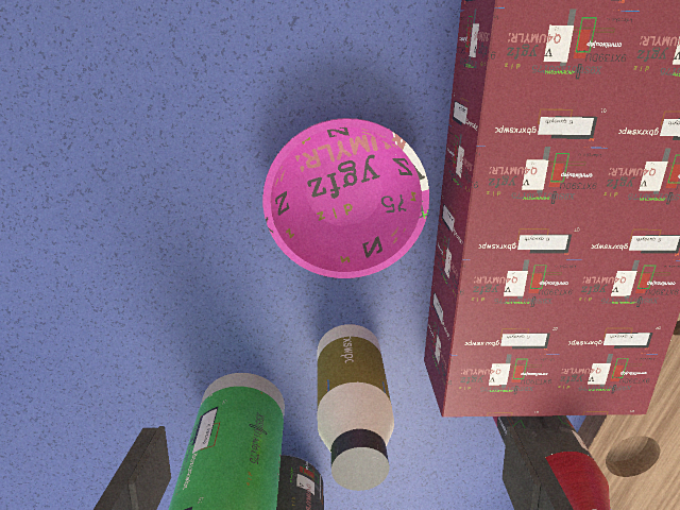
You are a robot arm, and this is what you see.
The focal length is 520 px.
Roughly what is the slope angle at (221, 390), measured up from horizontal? 89°.
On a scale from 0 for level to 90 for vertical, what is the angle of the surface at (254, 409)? 90°.
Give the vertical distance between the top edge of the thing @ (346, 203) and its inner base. 1.0 inches.
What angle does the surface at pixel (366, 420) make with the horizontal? 66°.
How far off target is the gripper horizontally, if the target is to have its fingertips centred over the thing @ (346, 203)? 0.7 inches.
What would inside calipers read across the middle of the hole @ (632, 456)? 1.6 inches.
